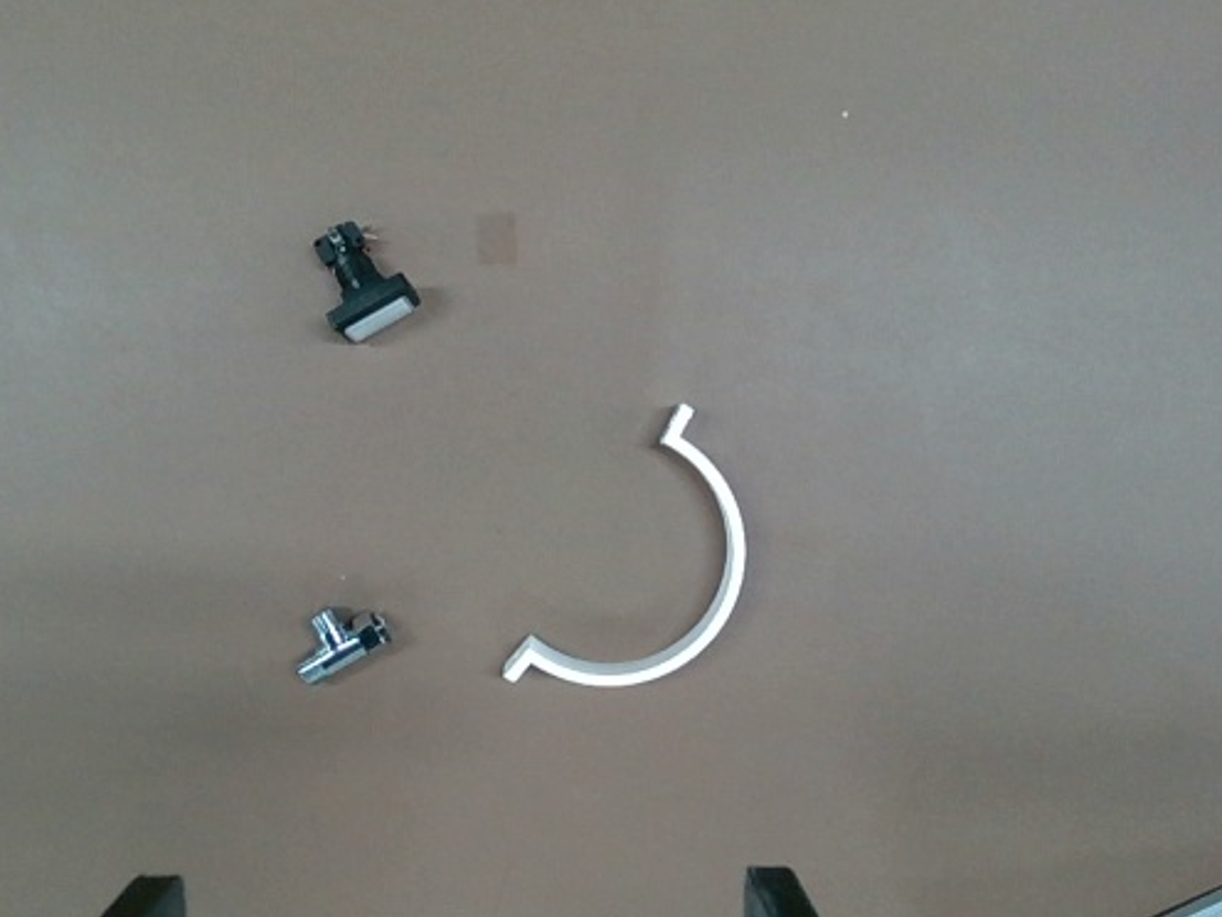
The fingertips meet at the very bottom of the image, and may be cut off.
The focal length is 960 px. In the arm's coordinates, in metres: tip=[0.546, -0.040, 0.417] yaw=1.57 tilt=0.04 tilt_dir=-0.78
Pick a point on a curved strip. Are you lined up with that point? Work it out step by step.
Curved strip: at (535, 652)
Going straight down, the gripper lands at: (535, 552)
Offset right in the picture ≈ 0.000 m
Offset up in the picture ≈ -0.059 m
Picture right, in the arm's axes = (cos(yaw), sin(yaw)) = (cos(1.57), sin(1.57)) = (0.001, 1.000)
Picture up, in the arm's axes = (-sin(yaw), cos(yaw)) = (-1.000, 0.001)
Move = offset right * picture right + offset up * picture up = 0.000 * (0.001, 1.000) + (-0.059) * (-1.000, 0.001) = (0.059, 0.000) m
New position = tip + move = (0.546, -0.040) + (0.059, 0.000) = (0.605, -0.040) m
Distance to move = sqrt(0.059^2 + 0.000^2) = 0.059 m
Lined up (within 0.02 m)? 0.059 >= 0.02, so no
